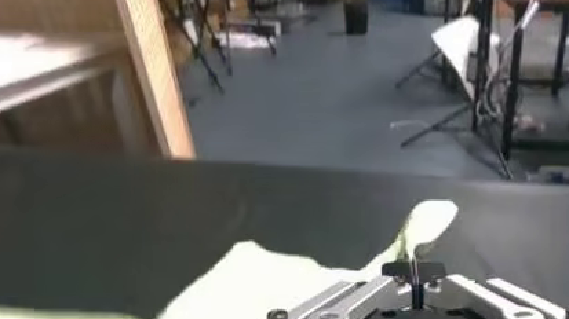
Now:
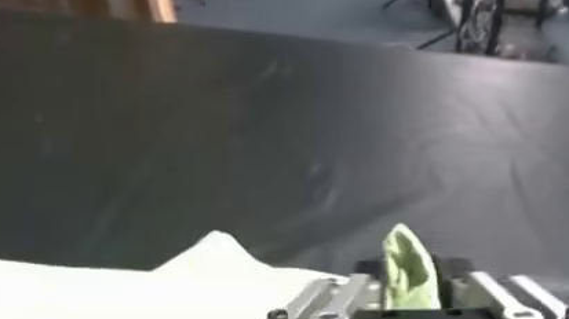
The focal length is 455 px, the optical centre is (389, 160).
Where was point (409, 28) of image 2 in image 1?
[424, 104]
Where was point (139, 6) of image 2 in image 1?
[143, 112]
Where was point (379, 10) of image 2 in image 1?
[393, 88]
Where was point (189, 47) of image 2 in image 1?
[150, 190]
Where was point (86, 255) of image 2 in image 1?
out of view
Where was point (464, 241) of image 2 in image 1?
out of view
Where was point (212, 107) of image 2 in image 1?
[154, 286]
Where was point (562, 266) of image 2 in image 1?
out of view
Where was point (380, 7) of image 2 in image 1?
[395, 85]
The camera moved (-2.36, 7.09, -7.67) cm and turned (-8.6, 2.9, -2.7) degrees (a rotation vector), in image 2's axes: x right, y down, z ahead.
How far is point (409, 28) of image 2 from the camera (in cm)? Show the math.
In image 1: (424, 104)
Lens distortion: small
Without the rotation = (424, 104) rotated by (8.6, -2.9, 2.7) degrees = (406, 34)
Parallax in y = 34 - 28 = 6 px, too small to triangulate
Depth by eye ~ 294.0 cm
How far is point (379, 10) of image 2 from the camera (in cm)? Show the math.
In image 1: (393, 88)
Lens distortion: small
Without the rotation = (393, 88) rotated by (8.6, -2.9, 2.7) degrees = (375, 15)
Parallax in y = 15 - 10 = 5 px, too small to triangulate
Depth by eye ~ 320.9 cm
